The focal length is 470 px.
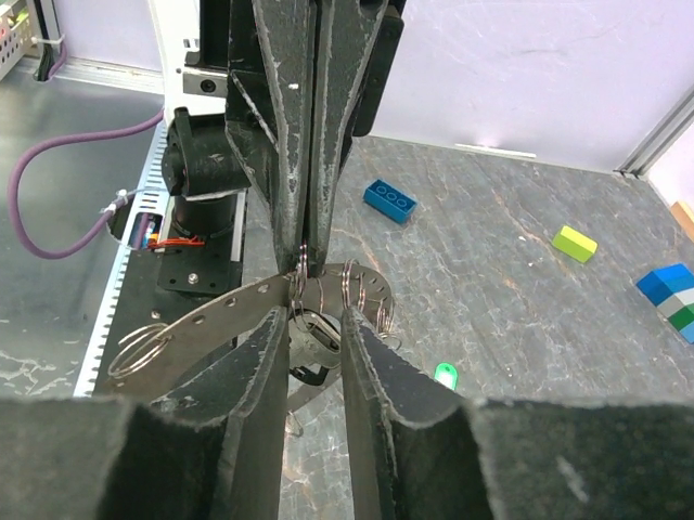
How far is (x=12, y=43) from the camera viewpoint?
594 mm

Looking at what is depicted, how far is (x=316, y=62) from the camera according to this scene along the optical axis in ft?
0.453

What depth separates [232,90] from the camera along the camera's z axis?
17.6 cm

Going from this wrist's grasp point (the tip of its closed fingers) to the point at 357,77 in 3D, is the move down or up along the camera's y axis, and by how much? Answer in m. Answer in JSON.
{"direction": "up", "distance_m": 0.072}

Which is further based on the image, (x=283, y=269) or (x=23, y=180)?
(x=23, y=180)

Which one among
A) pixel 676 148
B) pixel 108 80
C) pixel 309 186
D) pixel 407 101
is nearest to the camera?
pixel 309 186

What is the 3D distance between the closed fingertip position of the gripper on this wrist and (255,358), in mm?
52

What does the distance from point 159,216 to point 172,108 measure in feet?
0.491

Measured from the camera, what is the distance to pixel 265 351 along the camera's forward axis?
102 mm

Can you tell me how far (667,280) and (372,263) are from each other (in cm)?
39.7

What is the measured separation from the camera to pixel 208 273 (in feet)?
1.575

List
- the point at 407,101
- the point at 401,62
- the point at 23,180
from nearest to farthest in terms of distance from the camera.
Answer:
the point at 23,180, the point at 401,62, the point at 407,101

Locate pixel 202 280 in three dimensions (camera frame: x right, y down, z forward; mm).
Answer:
(-149, 21, 473)

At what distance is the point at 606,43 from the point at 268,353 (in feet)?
2.745

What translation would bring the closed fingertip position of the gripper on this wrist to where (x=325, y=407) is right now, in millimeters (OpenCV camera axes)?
(-10, 120, 284)

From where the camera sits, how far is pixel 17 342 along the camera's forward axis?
391mm

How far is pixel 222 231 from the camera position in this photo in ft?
1.676

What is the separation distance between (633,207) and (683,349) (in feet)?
0.905

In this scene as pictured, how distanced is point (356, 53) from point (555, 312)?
1.745 ft

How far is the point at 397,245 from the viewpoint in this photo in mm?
594

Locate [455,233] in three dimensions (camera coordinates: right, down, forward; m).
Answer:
(0.145, -0.036, 0.637)

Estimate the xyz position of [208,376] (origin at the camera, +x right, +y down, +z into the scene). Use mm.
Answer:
(-26, 22, 88)

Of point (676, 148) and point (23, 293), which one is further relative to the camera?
point (676, 148)

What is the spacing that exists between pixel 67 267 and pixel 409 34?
1.843ft

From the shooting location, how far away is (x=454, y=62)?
739 millimetres

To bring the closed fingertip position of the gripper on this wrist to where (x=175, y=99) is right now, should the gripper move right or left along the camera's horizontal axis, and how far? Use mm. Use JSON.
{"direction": "left", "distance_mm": 145}
